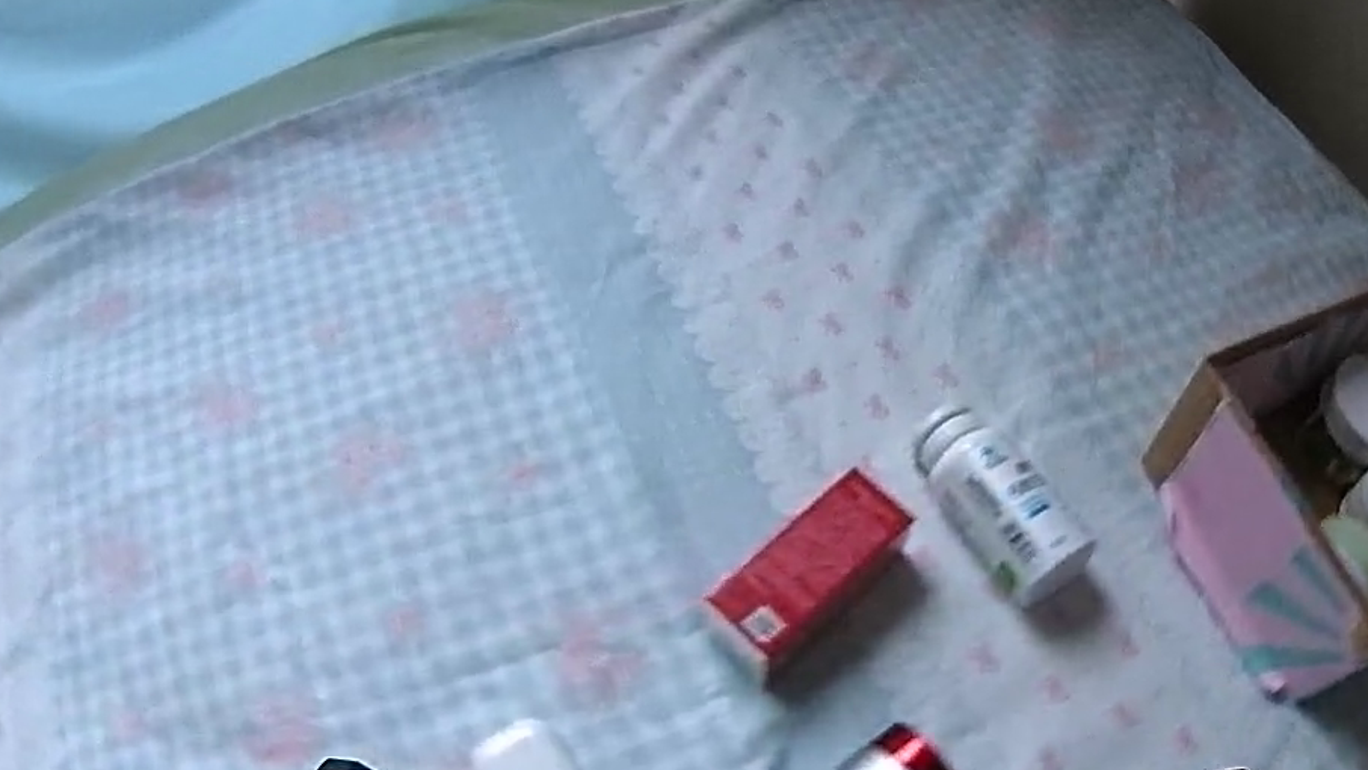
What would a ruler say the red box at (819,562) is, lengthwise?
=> That's around 10.6 cm.
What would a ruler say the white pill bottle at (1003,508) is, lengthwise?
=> That's around 11.1 cm.
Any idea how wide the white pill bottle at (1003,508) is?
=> I'd say 5.0 cm.
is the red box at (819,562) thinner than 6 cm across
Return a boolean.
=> True
